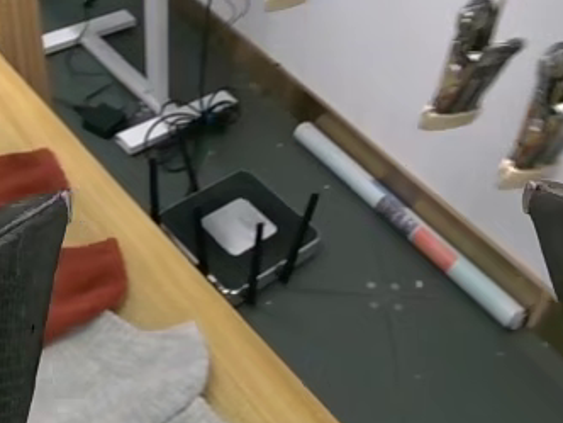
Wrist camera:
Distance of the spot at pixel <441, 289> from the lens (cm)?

125.7 cm

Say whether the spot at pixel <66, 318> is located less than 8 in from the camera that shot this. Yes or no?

no

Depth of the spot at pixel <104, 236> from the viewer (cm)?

42.9 cm

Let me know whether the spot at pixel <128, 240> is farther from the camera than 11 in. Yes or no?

yes

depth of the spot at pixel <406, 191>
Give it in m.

1.332 m

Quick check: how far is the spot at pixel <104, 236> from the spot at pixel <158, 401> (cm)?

12.3 cm

